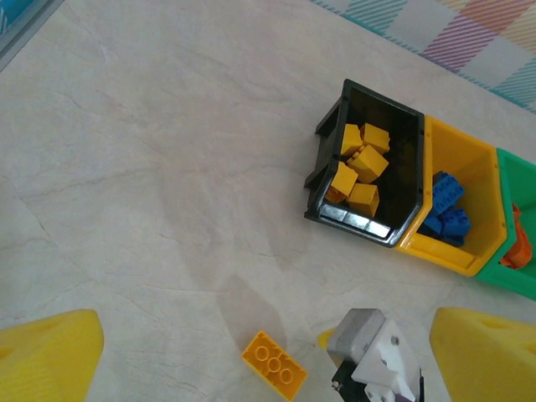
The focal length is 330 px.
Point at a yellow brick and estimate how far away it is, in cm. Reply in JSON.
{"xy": [363, 200], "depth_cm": 41.4}
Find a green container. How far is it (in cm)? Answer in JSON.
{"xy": [517, 172], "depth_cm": 47.0}
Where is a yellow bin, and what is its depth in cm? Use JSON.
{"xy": [453, 152], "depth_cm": 46.5}
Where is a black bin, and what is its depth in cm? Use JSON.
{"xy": [360, 106], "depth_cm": 43.7}
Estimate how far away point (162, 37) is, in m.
0.46
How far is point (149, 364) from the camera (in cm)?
30.4
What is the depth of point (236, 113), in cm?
44.3
